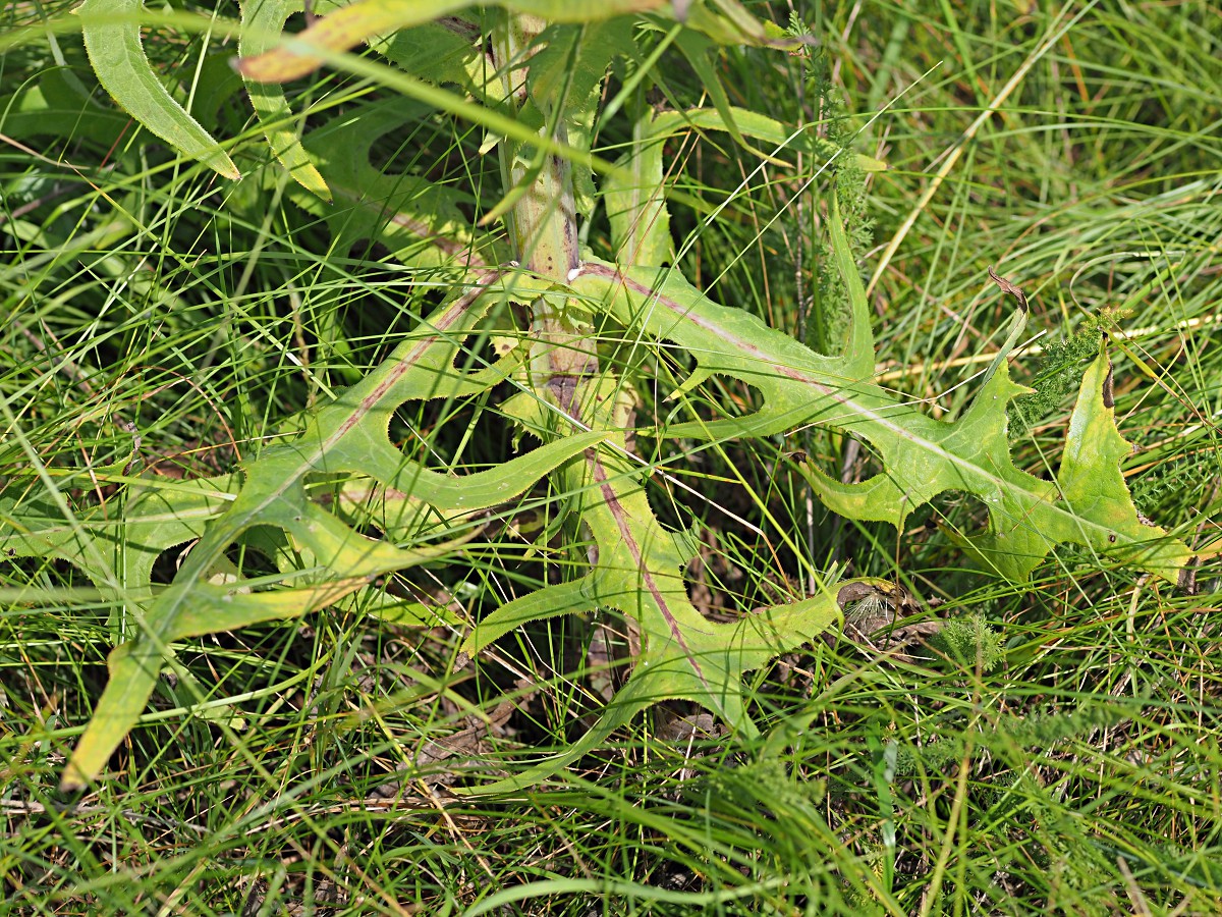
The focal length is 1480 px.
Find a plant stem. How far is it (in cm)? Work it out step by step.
Location: (540, 216)
Opposite edges: (514, 14), (573, 415)
Size in pixels = √((573 − 514)² + (415 − 14)²) = 405 px
True size ≈ 13.2 cm
Distance from the camera = focal length × true size / size in pixels = 1480 × 13.2 / 405 = 48.2 cm
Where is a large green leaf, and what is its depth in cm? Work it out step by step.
Location: (900, 423)
Opposite edges: (573, 281), (1189, 555)
Size in pixels = √((1189 − 573)² + (555 − 281)²) = 674 px
True size ≈ 22.6 cm
Distance from the camera = focal length × true size / size in pixels = 1480 × 22.6 / 674 = 49.6 cm
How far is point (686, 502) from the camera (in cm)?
58.4
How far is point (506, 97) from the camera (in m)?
0.474
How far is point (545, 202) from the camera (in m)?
0.480
